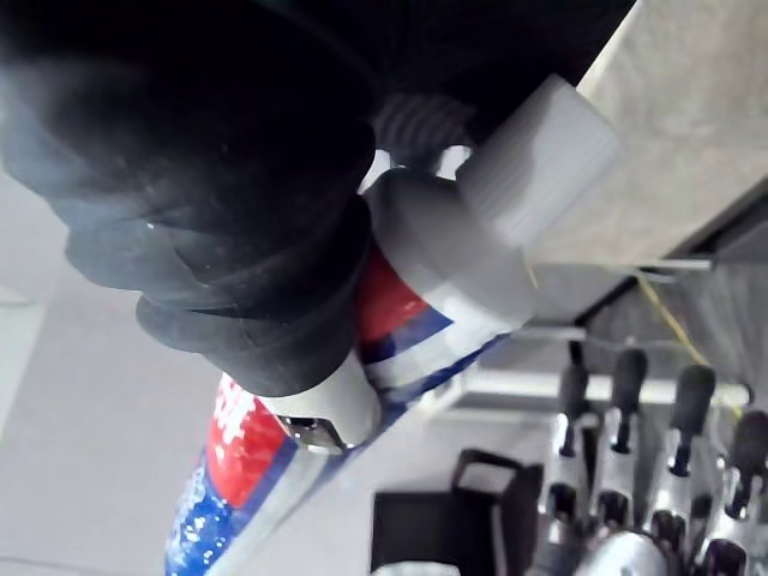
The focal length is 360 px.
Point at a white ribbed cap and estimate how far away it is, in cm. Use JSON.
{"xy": [545, 156], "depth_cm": 6.5}
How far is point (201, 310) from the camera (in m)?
0.07
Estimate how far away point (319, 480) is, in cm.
12.5
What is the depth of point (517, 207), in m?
0.07
